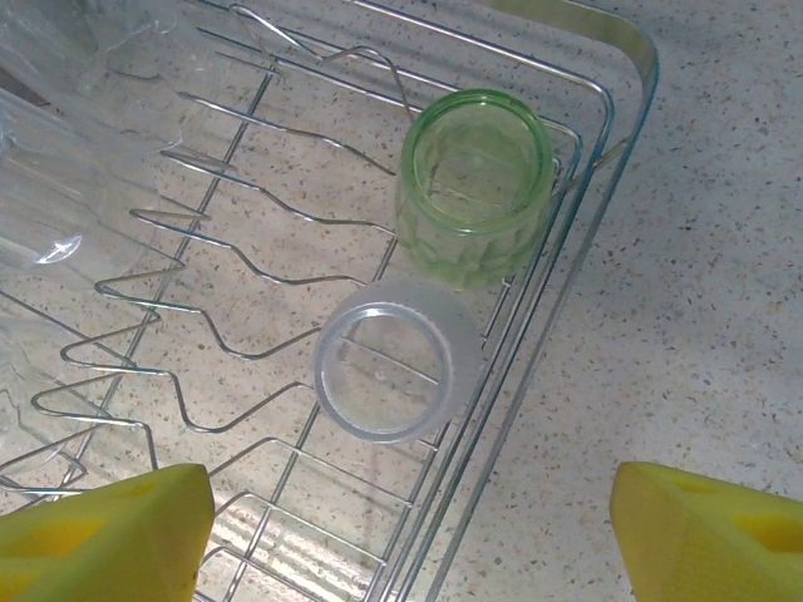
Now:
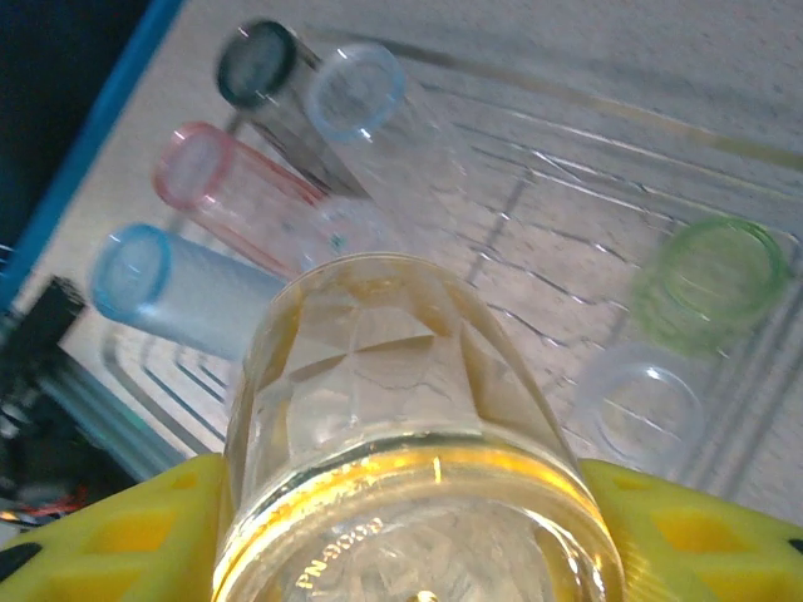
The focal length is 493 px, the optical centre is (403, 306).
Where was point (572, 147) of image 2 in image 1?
[336, 35]
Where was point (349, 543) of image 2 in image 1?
moved
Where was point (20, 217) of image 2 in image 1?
out of view
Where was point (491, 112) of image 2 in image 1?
out of view
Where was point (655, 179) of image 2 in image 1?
[433, 76]
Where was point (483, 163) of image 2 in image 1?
[227, 57]
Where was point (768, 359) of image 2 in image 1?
[557, 285]
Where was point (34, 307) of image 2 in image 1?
out of view
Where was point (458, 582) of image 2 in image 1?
out of view
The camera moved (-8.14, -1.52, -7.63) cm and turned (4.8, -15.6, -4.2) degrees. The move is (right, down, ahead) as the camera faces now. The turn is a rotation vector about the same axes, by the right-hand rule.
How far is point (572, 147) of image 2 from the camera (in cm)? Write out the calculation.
Same point in image 1: (336, 35)
Lens distortion: small
With the camera's turn undone = (336, 35) rotated by (-4.8, 15.6, 4.2) degrees = (489, 86)
Disparity in x = 489 - 572 = -83 px
Pixels from centre = 489 - 403 = 86 px
Depth = (focal length * move right - pixels from centre * move ahead) / disparity = (493 * (-8.14) - 86 * (-7.63)) / (-83) = (-4013.02 - (-656.18)) / (-83) = -3356.84 / (-83) = 40.4 cm
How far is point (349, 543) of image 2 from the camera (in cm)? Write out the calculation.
Same point in image 1: it moved, so can't triangulate
Depth ~ 7.4 cm
